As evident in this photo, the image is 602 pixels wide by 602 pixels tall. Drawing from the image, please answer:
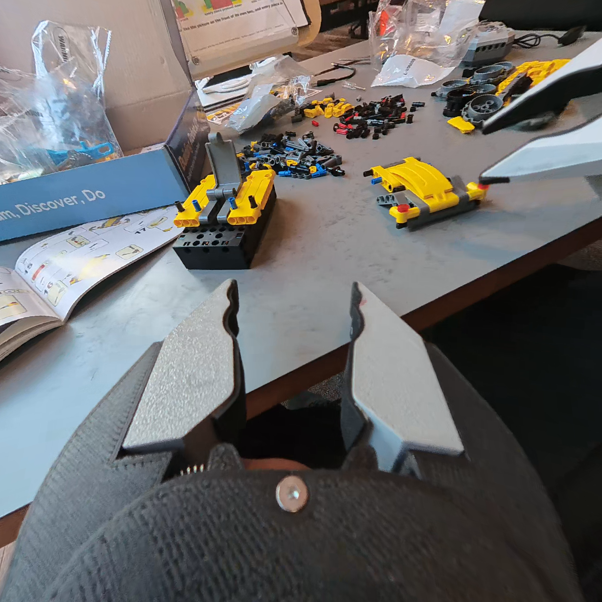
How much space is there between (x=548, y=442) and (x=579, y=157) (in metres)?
0.182

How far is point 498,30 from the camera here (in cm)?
41.2

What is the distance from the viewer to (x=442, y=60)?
0.420 metres

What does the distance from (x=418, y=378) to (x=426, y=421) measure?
1.4 cm

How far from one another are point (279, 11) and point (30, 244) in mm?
559

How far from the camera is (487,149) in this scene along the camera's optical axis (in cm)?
27.0

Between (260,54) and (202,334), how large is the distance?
0.608 meters

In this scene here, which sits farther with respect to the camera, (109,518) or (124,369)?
(124,369)

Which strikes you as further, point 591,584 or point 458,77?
point 458,77

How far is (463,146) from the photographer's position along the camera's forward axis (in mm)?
283

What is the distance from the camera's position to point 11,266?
27.1cm

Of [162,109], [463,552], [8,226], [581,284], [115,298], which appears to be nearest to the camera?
[463,552]

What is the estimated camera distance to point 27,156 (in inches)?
11.55

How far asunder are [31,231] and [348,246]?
0.352 meters

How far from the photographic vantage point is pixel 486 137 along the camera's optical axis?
0.286 metres

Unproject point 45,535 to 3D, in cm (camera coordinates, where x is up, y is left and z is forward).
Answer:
(-4.2, 4.6, 4.5)

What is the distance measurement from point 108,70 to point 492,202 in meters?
0.540

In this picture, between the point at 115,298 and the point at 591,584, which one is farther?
the point at 115,298

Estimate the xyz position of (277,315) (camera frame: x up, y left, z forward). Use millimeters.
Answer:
(-11, 16, 178)

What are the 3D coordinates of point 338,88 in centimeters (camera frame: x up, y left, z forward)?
(37.6, -6.6, 48.8)

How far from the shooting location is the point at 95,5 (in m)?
0.382

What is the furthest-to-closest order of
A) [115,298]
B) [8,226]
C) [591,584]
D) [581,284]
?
[8,226] > [581,284] > [115,298] > [591,584]

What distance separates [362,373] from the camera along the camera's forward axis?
8.0 centimetres
